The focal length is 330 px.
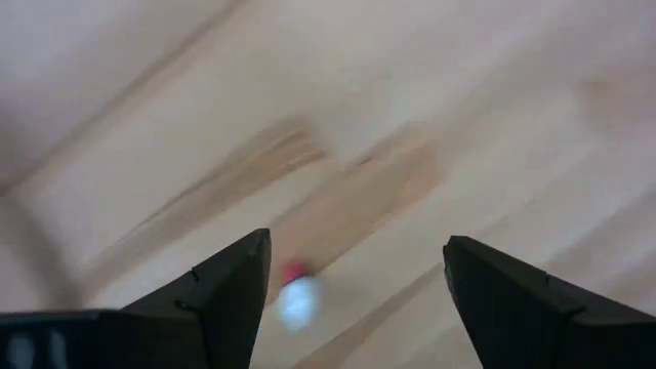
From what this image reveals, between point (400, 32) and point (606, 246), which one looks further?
point (606, 246)

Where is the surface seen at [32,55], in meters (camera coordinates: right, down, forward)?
(-0.143, -0.063, 0.158)

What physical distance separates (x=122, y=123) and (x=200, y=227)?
0.07m

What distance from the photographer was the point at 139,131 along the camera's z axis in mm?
172

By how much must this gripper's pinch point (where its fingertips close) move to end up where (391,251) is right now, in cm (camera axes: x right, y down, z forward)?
(2.7, 2.0, 9.3)

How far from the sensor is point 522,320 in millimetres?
72

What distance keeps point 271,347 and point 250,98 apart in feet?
0.51

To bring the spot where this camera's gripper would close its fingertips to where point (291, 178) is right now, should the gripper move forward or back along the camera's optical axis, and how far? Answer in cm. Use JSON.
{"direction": "forward", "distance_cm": 7.6}

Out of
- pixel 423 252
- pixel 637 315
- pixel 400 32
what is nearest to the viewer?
pixel 637 315

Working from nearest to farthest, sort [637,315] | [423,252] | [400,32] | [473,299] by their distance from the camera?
1. [637,315]
2. [473,299]
3. [400,32]
4. [423,252]

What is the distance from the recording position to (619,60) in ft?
0.61

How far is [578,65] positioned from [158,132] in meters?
0.23

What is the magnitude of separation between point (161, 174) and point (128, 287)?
73 millimetres

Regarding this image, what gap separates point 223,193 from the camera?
0.604 ft

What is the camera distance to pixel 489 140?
0.19m

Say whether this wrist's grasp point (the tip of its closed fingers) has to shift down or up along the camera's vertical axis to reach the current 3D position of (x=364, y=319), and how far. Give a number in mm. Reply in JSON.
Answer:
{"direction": "down", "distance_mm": 66}

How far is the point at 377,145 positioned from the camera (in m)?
0.18

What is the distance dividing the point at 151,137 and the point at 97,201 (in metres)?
0.05

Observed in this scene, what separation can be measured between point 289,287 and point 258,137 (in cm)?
8.0

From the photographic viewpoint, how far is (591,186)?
0.20 m

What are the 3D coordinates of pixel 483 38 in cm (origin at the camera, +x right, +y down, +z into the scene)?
(8.1, -7.9, 17.5)

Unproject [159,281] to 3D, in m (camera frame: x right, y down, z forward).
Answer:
(-0.101, 0.055, 0.195)

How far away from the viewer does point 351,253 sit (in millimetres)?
201

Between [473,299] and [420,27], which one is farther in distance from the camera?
[420,27]

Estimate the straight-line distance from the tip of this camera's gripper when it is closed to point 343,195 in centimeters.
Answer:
8.2

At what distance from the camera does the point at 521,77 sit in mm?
182
